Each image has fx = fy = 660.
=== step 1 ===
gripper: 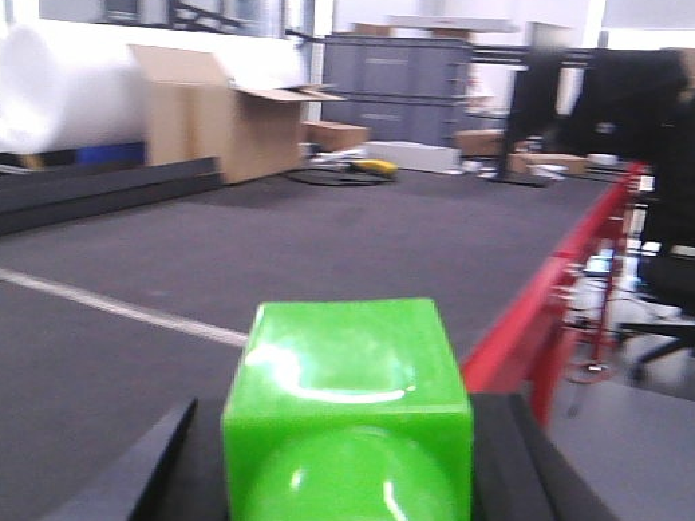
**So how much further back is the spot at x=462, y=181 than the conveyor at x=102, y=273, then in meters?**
1.09 m.

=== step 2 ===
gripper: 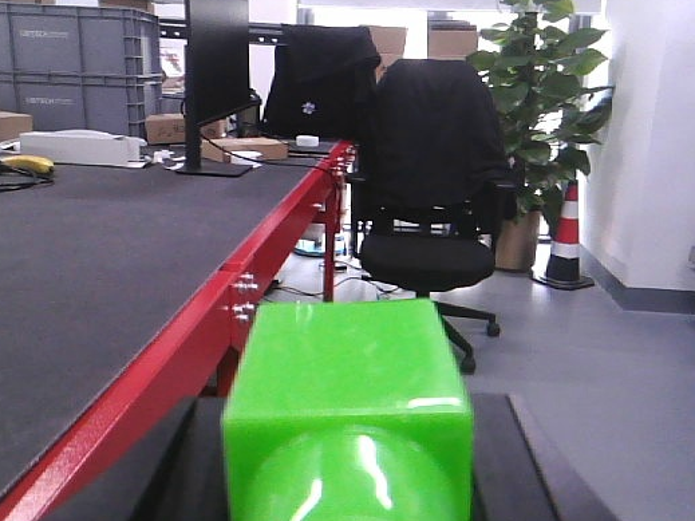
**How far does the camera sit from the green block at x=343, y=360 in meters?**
0.10 m.

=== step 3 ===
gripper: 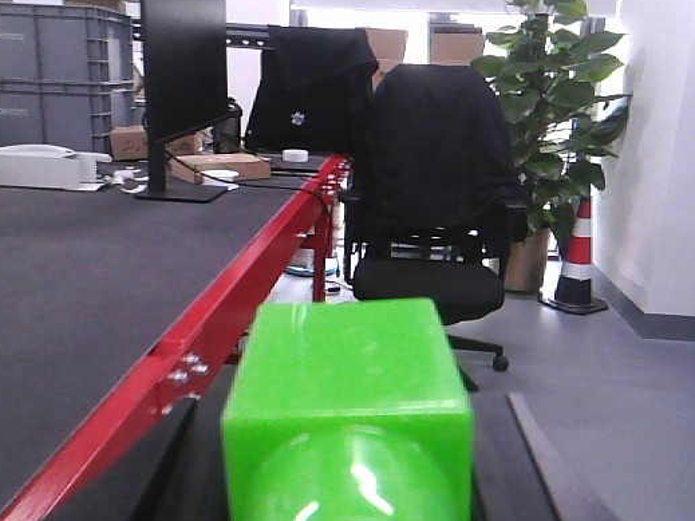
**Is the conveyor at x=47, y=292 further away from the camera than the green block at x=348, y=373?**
Yes.

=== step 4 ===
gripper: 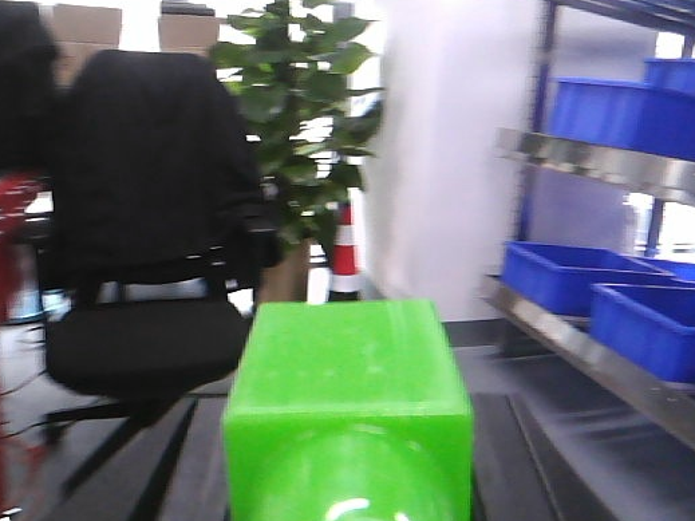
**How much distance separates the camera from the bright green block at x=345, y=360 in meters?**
0.09 m.

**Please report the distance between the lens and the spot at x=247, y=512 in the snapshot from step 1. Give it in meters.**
0.09 m.

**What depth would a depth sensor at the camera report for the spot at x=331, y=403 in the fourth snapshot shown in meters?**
0.08 m.

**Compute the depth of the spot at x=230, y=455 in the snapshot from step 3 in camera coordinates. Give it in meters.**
0.09 m.

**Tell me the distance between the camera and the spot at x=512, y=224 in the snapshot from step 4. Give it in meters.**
2.53 m.

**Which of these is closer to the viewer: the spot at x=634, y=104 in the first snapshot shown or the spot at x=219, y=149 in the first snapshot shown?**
The spot at x=219, y=149 in the first snapshot shown.

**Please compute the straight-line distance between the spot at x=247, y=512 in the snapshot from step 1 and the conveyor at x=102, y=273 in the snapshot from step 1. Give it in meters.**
0.99 m.

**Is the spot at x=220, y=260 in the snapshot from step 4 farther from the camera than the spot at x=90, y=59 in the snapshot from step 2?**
No.

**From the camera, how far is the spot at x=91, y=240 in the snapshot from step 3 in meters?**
1.19 m.

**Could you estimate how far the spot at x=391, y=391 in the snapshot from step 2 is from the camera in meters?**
0.09 m.

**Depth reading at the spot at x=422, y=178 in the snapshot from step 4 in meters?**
2.40 m.

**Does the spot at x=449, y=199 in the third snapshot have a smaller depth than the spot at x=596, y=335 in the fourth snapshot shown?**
No.

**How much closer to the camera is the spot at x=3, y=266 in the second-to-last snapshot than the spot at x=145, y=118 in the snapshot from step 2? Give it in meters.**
1.35 m.

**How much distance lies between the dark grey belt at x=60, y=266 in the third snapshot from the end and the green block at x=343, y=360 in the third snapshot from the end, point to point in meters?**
1.02 m.

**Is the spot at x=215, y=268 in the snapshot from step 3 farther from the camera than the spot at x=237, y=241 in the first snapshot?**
No.

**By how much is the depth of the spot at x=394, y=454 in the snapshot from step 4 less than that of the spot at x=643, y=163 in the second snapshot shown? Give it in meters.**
2.86 m.

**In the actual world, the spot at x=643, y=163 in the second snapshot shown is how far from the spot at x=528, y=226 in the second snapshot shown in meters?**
0.67 m.

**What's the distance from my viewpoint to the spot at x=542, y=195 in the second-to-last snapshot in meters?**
2.95 m.

